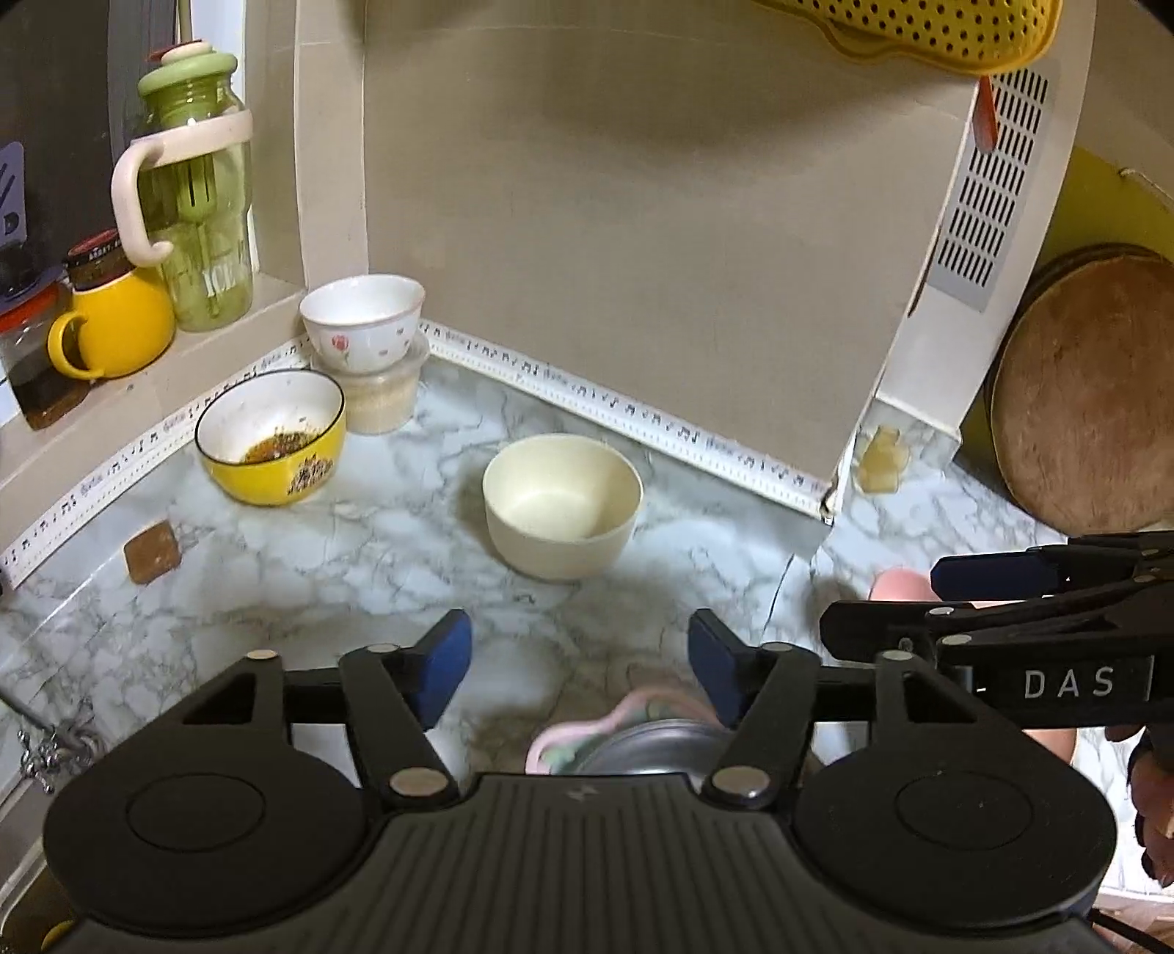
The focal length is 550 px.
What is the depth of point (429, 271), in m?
0.470
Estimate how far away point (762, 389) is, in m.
0.380
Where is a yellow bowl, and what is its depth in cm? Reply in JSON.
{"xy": [266, 405], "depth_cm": 43.0}
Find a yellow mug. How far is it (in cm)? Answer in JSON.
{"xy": [124, 323], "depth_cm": 29.6}
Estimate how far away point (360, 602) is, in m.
0.356
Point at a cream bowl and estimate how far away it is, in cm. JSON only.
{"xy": [564, 498], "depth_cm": 44.3}
